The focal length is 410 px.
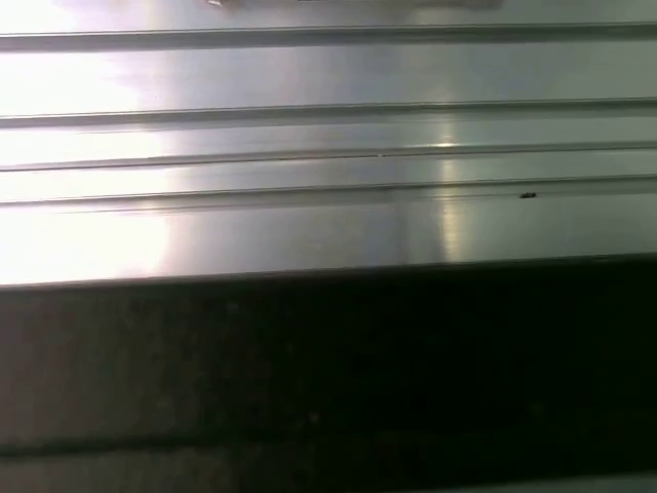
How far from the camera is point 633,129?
0.21 m

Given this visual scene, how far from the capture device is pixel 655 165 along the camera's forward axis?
21.2 centimetres

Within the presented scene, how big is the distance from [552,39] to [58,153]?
0.25 metres

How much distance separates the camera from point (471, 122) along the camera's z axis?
205 mm

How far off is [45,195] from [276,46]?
0.14 m

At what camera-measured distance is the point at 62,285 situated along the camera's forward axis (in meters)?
0.19

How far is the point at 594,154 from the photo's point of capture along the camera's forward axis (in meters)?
0.21

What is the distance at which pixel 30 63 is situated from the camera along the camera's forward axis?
19.3cm

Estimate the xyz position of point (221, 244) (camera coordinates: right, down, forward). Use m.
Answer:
(-0.052, -0.003, 0.202)

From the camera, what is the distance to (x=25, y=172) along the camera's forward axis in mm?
197

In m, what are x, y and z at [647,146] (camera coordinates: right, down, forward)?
(0.169, -0.055, 0.212)

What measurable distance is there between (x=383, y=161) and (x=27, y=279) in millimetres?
185

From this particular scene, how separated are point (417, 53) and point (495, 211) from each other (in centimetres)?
8.8

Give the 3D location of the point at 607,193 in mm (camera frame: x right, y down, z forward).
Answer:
(147, -30, 212)

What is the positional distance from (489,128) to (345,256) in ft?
0.32

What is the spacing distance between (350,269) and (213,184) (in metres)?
0.08

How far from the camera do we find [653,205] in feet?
0.70

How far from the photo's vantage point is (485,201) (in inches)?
8.21
